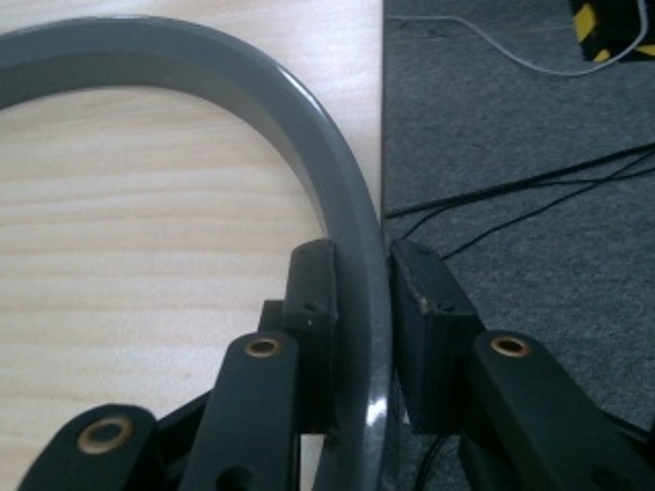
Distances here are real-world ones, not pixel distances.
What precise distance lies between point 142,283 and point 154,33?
0.310 feet

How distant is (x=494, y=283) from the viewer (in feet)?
2.574

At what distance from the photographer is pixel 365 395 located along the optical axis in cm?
7.9

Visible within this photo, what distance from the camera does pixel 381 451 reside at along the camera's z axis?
0.243 feet

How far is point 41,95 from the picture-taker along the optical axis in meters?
0.184

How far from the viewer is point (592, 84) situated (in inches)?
37.78

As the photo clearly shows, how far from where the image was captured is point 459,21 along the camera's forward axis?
112.4 cm

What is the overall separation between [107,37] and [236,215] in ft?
0.310

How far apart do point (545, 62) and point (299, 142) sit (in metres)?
1.096

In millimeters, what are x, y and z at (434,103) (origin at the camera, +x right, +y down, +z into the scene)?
(241, -320, 1003)

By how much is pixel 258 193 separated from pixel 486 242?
2.467 ft

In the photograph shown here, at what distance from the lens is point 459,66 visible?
3.434 ft

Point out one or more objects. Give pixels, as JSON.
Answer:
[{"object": "ring", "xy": [193, 52]}]

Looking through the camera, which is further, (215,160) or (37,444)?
(215,160)

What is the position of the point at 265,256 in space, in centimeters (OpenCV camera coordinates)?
(-1.8, 0.3, 12.8)

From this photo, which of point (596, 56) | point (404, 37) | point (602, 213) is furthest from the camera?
point (404, 37)

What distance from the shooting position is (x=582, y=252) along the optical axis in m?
0.785

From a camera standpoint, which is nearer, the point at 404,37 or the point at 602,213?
the point at 602,213
